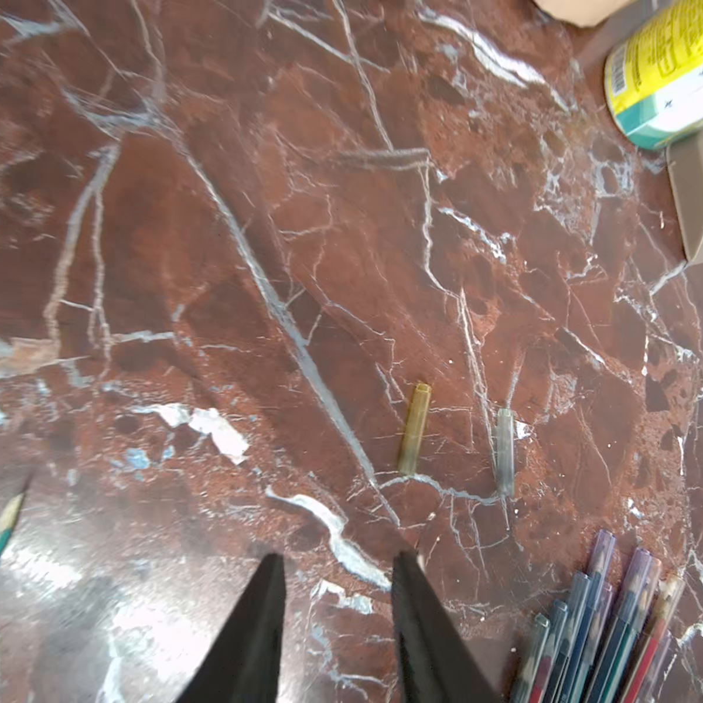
Prompt: How should the jaws travel relative to themselves to get to the pencils seen at column 596, row 624? In millimetres, please. Roughly is fine.
Response: 167 millimetres right / 174 millimetres down / 89 millimetres forward

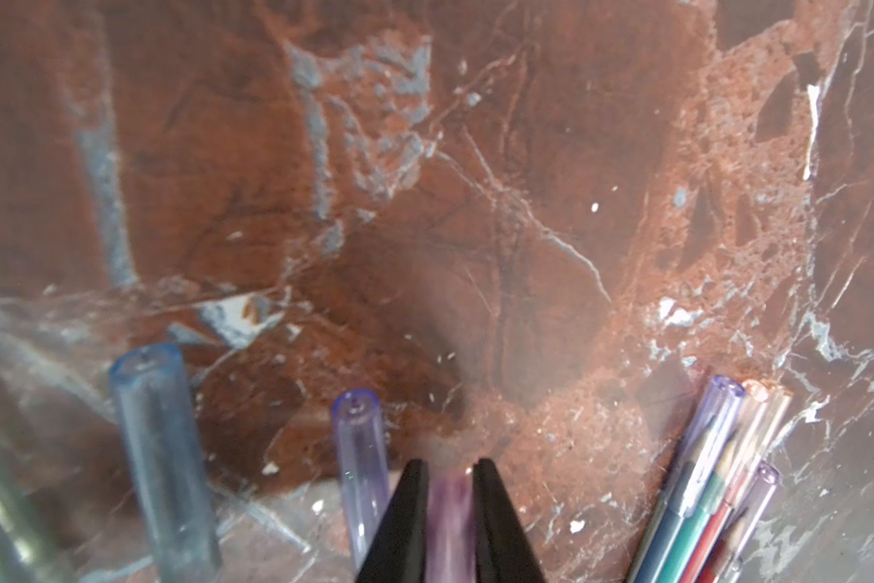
Prompt: How should the jaws travel relative to themselves to get to the purple cover seen at column 450, row 524? In millimetres, please. Roughly is fine.
Response: 0 millimetres right / 16 millimetres down / 0 millimetres forward

